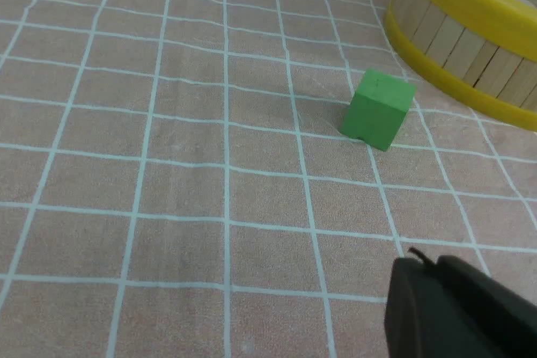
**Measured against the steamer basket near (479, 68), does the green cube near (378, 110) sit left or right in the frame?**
left

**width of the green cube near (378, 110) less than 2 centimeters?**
Nope

